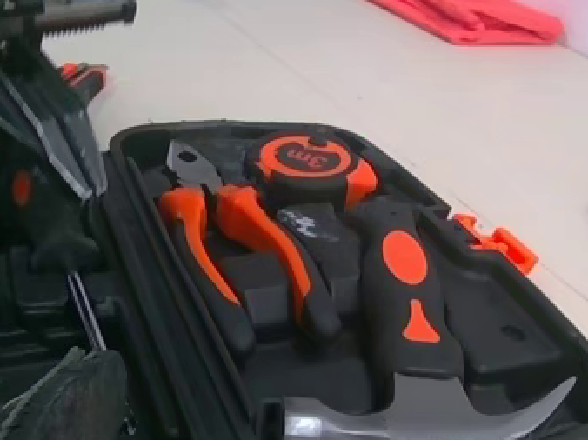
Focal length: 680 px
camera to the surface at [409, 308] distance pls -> Roughly 9.7 in from the viewpoint.
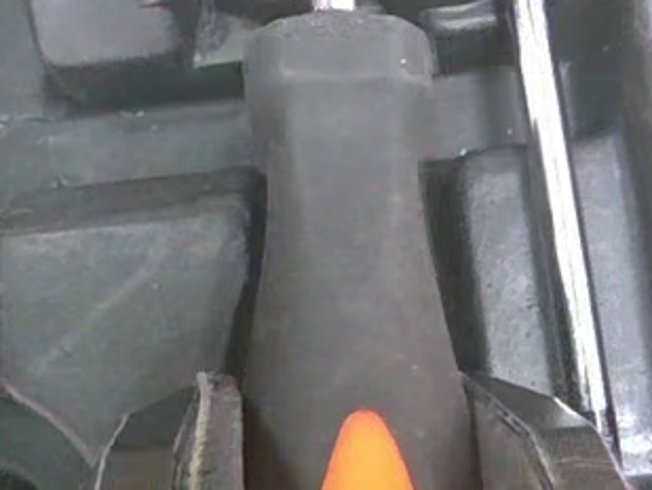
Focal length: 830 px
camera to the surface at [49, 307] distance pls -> Roughly 4.1 in from the viewpoint.
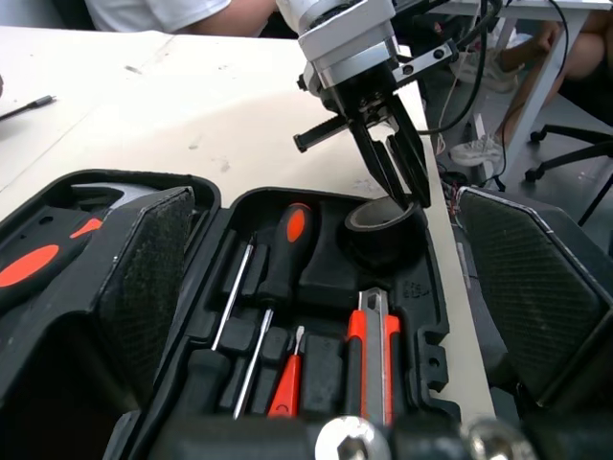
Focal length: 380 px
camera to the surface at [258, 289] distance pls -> Roughly 8.7 in from the viewpoint.
